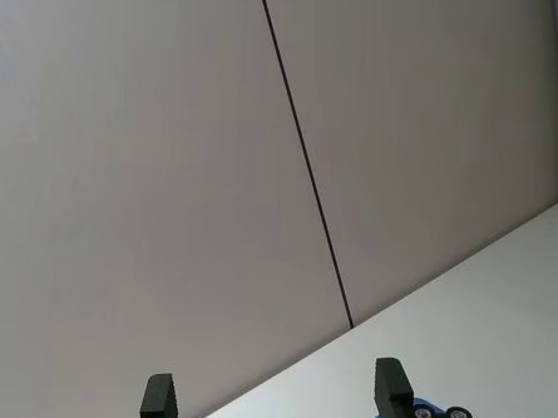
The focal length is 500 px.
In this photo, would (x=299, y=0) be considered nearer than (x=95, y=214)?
No

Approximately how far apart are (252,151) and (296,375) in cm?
25.0

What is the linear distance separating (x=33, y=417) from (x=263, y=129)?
363 millimetres

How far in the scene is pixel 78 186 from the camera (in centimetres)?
44.5

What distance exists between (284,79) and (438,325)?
1.065ft

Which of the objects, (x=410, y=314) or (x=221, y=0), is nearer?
(x=221, y=0)

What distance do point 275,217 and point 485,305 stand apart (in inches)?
10.51

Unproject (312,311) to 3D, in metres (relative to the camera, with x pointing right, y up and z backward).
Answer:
(0.041, -0.124, -0.597)

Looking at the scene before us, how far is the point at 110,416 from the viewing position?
0.49 m

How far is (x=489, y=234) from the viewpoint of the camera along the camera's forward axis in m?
0.73

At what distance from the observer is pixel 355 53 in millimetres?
571

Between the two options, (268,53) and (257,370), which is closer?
(268,53)

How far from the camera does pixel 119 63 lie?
0.45 m

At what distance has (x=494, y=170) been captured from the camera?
0.71 meters

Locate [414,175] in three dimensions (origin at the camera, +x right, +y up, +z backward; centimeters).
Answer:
(17.4, 4.3, -64.3)

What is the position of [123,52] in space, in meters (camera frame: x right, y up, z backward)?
(-0.142, 0.143, -0.447)

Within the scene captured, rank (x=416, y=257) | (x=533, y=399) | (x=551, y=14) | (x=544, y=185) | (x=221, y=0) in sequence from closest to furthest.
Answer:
(x=533, y=399), (x=221, y=0), (x=416, y=257), (x=551, y=14), (x=544, y=185)

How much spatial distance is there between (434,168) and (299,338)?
28.3cm

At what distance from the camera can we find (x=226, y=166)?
0.51 meters

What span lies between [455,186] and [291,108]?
0.913 ft

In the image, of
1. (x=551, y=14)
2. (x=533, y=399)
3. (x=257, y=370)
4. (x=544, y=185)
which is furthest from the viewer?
(x=544, y=185)

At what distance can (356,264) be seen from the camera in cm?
62.0

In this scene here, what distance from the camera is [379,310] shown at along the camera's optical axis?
0.65m
